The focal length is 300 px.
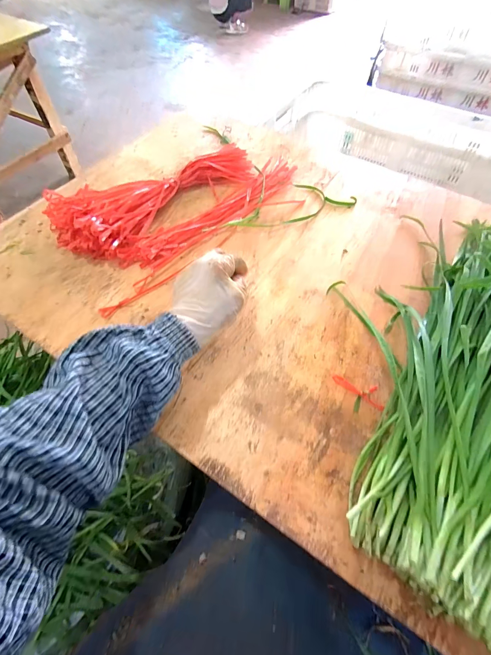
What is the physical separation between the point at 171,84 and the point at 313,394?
2.297 meters

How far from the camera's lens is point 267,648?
279 millimetres

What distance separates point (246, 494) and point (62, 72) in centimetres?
287.2

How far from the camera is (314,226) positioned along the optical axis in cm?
49.1

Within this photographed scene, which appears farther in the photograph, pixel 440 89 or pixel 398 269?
pixel 440 89

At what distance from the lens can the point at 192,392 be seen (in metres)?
0.344

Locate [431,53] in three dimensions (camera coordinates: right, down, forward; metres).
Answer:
(0.694, -1.020, 1.130)

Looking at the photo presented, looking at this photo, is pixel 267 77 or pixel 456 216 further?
pixel 267 77

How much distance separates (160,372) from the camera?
25.8 centimetres

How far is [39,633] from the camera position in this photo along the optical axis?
0.371 meters

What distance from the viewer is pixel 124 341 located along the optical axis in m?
0.260

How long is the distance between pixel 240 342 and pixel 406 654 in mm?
373

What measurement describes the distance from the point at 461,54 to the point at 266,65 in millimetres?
1357

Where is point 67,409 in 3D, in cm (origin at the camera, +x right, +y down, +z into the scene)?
(-12.9, 6.0, 22.1)

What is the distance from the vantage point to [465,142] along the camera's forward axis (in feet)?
2.852

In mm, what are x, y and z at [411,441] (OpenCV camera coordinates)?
(137, 94, 249)

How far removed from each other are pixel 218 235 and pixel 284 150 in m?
0.271

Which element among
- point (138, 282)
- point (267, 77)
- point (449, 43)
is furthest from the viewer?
point (267, 77)

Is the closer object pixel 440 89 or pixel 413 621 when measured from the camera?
pixel 413 621

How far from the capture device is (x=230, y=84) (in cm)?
189.6

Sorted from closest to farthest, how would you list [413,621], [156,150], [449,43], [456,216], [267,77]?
[413,621], [456,216], [156,150], [449,43], [267,77]

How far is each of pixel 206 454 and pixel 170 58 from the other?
2.834m

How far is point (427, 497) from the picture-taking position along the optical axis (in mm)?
222
